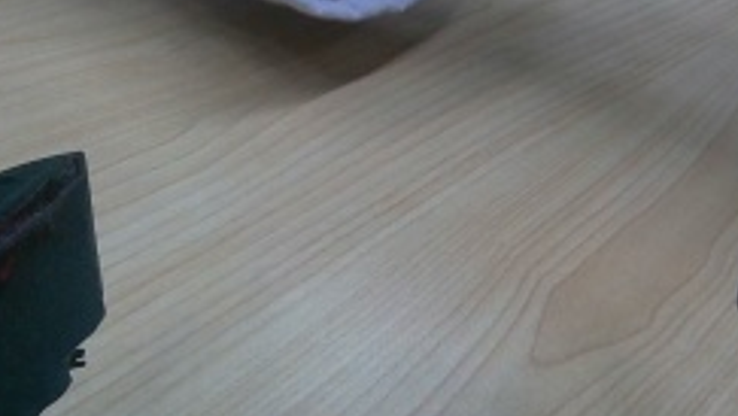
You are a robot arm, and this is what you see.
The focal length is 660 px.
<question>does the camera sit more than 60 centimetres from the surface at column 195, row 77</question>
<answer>no</answer>
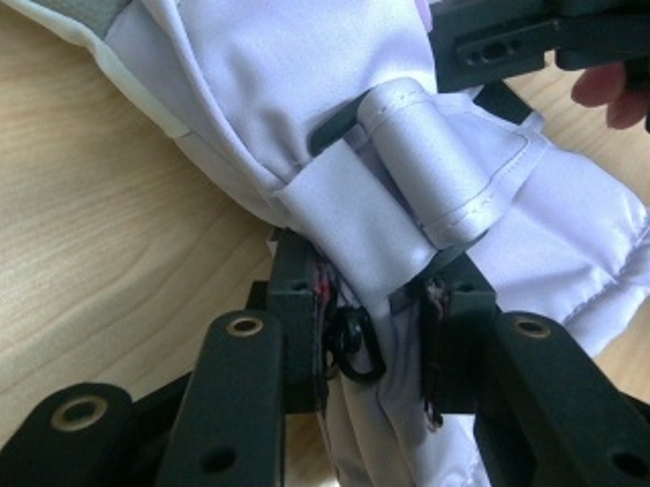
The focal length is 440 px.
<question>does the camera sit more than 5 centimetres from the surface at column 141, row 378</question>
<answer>yes</answer>
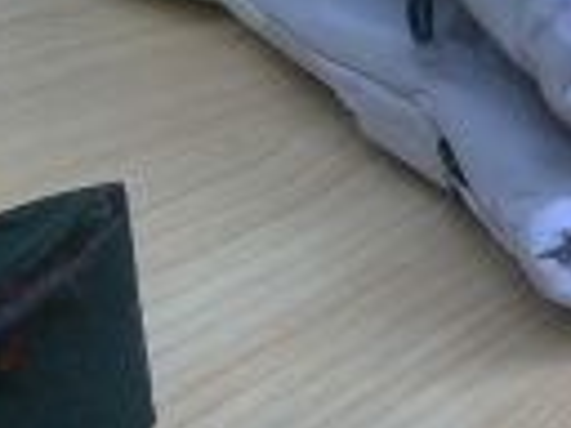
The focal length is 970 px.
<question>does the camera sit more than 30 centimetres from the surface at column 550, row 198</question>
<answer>no</answer>
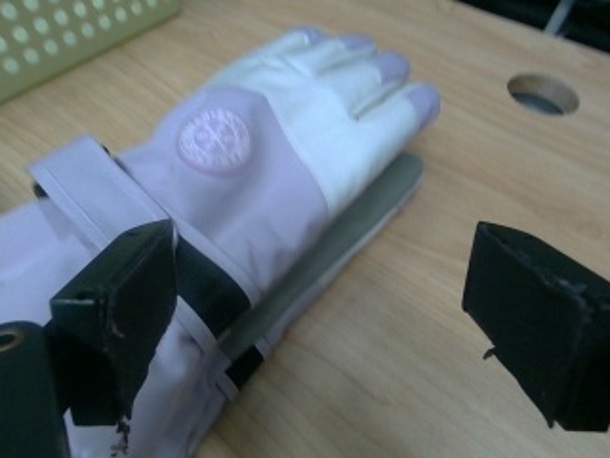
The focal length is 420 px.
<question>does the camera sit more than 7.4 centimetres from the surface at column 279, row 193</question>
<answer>yes</answer>
